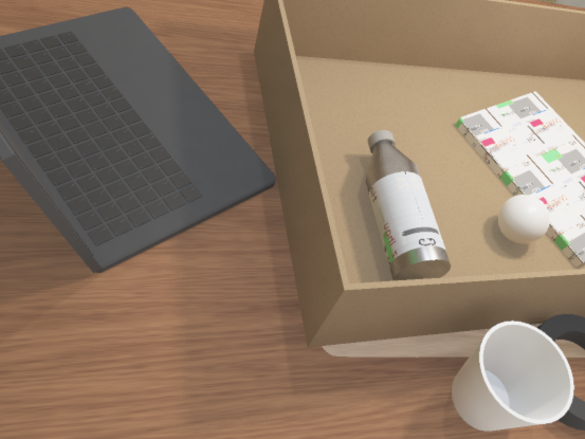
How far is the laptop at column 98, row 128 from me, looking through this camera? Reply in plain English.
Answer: Somewhere near 58.8 centimetres.
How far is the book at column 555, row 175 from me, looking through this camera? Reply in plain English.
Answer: Somewhere near 69.8 centimetres.
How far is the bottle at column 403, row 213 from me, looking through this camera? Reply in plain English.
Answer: Somewhere near 55.3 centimetres.
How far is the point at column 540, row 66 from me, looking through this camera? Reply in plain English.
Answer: Somewhere near 81.7 centimetres.
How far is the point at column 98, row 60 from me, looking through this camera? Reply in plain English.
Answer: Somewhere near 64.1 centimetres.
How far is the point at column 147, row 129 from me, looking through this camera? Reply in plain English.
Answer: Somewhere near 60.1 centimetres.
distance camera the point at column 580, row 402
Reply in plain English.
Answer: The point at column 580, row 402 sits about 51.6 centimetres away.
